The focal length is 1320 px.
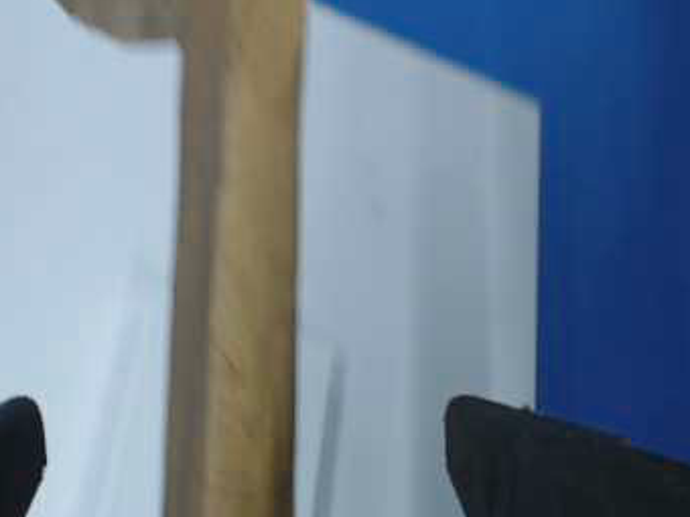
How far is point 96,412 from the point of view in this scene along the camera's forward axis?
0.373m

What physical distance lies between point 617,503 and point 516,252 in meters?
0.384

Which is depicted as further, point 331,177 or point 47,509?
point 331,177

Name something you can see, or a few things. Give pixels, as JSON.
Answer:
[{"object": "hammer", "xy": [224, 343]}]

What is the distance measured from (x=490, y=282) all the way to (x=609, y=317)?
5.0 cm

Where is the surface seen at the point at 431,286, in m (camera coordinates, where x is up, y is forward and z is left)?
(-0.010, 0.460, -0.030)

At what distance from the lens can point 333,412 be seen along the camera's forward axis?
413 mm

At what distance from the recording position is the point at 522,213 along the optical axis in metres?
0.499

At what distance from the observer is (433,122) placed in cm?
50.5

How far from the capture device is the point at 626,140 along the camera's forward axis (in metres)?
0.549

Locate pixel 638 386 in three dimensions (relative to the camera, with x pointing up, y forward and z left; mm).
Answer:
(-46, 477, -105)

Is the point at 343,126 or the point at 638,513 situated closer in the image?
the point at 638,513

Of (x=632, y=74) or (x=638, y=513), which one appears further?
(x=632, y=74)

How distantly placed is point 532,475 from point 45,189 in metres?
0.305

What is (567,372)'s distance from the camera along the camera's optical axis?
0.465m

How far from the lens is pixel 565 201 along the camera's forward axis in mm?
513

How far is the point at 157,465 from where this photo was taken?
1.192ft

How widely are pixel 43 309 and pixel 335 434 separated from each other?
9.8 cm
